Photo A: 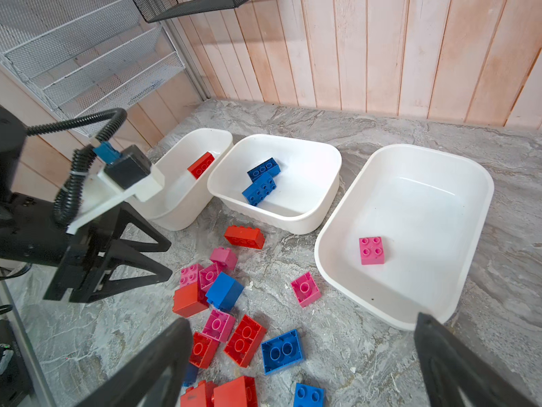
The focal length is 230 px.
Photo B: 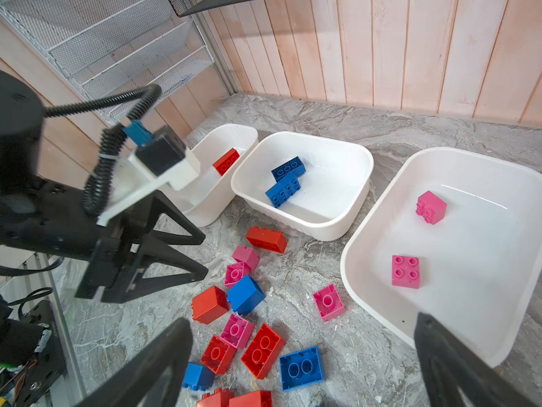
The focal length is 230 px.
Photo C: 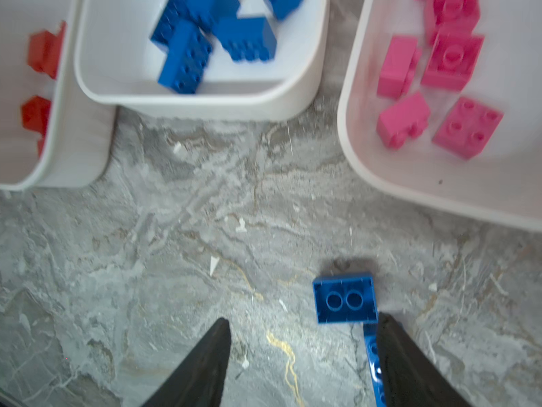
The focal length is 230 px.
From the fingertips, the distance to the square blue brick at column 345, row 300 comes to 10 centimetres.
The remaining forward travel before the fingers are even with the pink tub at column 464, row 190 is 10 centimetres.
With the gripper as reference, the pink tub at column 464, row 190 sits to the right.
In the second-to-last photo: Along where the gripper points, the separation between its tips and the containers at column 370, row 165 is 27 centimetres.
